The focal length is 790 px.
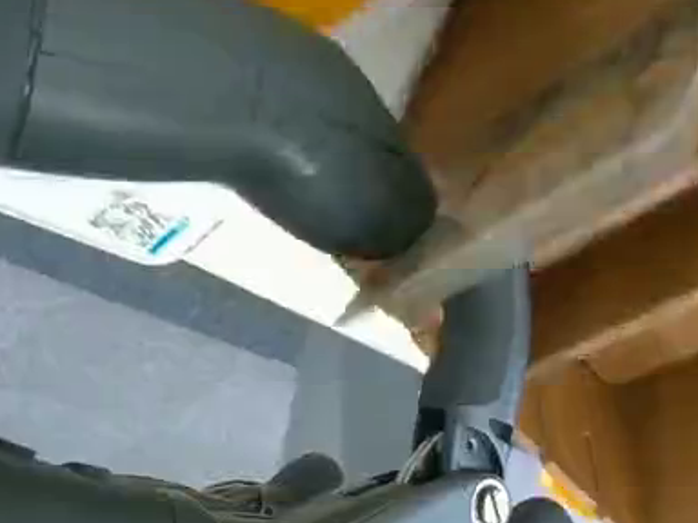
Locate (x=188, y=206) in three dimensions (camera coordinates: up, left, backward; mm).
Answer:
(15, 45, -228)

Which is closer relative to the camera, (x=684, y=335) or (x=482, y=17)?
(x=482, y=17)

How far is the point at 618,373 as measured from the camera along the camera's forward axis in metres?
0.23

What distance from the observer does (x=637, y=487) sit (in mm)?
209

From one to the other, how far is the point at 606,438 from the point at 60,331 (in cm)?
170.8

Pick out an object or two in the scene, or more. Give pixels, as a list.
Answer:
- clear-sleeved card (580, 129)

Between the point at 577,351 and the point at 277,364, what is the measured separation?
1.83 metres

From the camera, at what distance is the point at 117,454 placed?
2.35 meters

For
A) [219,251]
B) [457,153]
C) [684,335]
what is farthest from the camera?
[219,251]

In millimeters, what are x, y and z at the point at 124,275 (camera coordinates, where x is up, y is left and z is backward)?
(-30, 446, -1612)

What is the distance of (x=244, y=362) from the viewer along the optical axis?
1942 millimetres

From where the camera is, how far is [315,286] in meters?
0.32

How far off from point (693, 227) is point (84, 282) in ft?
5.19

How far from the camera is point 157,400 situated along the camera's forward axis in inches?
81.71

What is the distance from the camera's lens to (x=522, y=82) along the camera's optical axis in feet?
0.44

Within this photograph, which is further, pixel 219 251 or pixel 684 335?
pixel 219 251

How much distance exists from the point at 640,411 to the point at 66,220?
17.3 cm

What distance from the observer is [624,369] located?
22.4 centimetres
